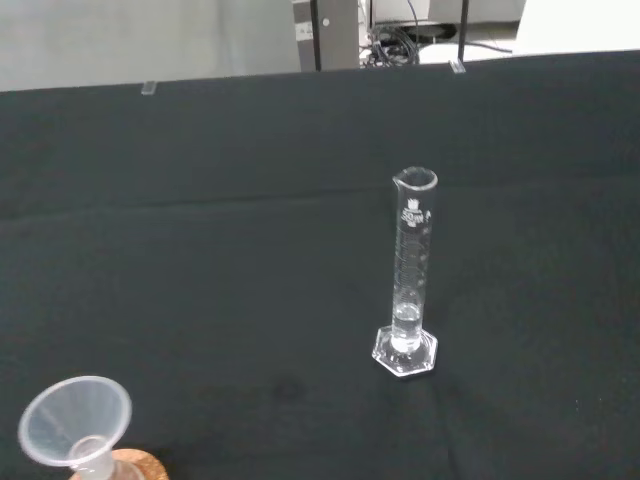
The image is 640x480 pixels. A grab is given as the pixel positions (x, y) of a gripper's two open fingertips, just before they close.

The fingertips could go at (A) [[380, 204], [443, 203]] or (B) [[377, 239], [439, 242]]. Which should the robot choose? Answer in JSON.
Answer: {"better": "A", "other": "misses"}

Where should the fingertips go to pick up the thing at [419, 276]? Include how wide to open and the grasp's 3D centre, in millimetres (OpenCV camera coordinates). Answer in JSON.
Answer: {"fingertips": [[378, 211], [447, 216]], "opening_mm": 51, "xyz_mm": [67, -20, 455]}

